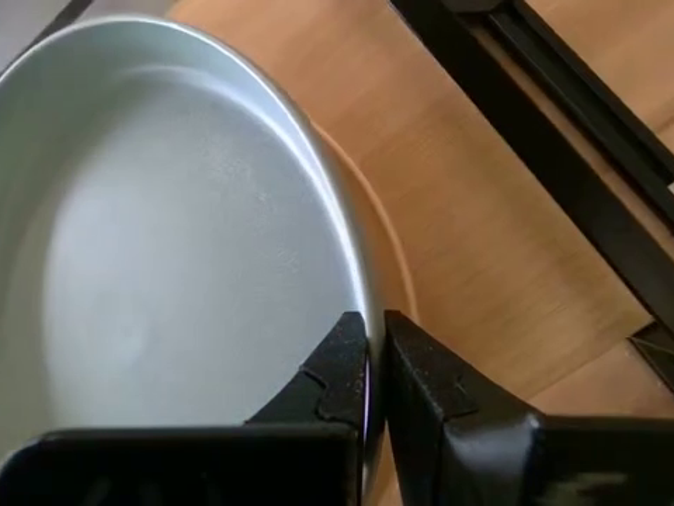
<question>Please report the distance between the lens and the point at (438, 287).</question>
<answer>15 centimeters or so.</answer>
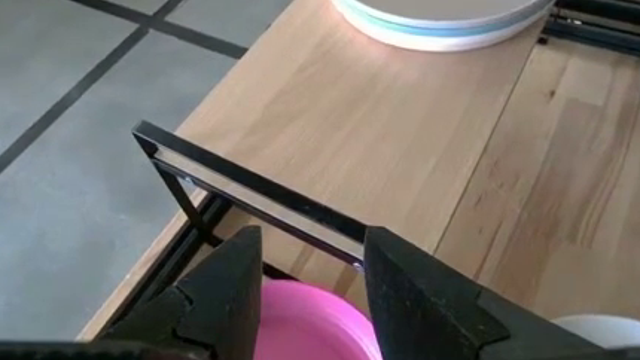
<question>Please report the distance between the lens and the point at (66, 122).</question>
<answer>176 centimeters or so.</answer>
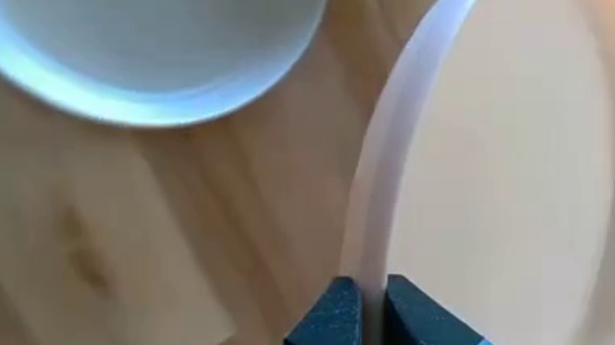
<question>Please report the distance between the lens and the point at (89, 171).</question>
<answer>28 centimeters or so.</answer>
